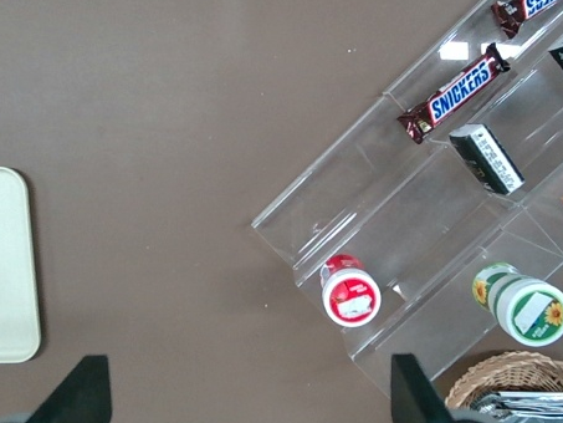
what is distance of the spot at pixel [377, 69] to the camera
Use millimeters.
589 millimeters

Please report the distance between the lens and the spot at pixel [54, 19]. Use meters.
0.586 meters

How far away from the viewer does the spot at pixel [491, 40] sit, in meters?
0.572 meters

